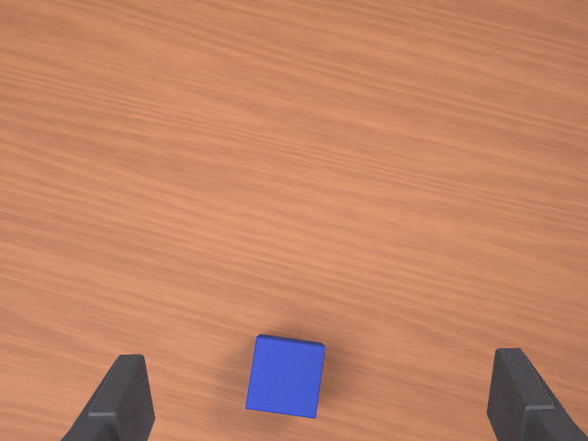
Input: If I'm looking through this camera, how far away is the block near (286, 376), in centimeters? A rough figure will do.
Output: ~23 centimeters
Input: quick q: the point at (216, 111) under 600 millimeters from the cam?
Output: yes
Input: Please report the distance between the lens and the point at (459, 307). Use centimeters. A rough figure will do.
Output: ~27 centimeters
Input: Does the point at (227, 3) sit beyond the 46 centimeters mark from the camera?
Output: no
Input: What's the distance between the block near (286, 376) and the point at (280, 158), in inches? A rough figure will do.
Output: ~4 inches
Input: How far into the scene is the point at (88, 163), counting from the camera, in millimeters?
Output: ~278 millimeters
